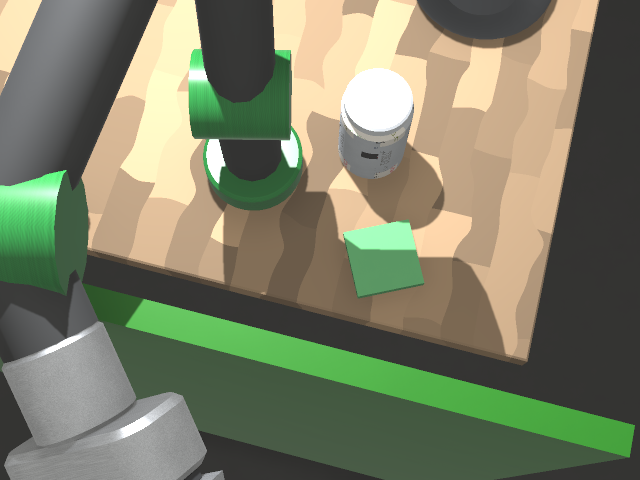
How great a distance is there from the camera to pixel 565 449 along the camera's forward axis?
2.037 ft

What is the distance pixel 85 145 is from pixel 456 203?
1.695 ft

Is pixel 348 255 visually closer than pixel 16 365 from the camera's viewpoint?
No

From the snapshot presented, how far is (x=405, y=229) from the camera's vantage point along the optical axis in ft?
3.152

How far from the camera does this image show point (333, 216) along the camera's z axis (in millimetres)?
974

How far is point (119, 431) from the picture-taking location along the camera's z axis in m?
0.515

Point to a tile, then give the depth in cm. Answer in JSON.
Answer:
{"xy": [383, 258], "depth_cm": 95.2}

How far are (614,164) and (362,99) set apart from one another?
3.466 ft

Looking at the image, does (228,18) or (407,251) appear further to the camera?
(407,251)

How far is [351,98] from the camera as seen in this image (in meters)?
0.871

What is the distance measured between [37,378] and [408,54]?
62.3 cm

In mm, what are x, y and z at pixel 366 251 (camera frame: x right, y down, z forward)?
(47, 12, 954)

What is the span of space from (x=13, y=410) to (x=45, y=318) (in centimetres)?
122.4

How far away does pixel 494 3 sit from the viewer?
1038 mm

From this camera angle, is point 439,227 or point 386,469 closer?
point 439,227

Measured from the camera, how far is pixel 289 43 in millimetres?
1028

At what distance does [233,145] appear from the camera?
2.822 ft

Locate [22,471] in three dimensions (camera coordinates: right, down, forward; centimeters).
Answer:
(-17.4, 13.5, 55.6)
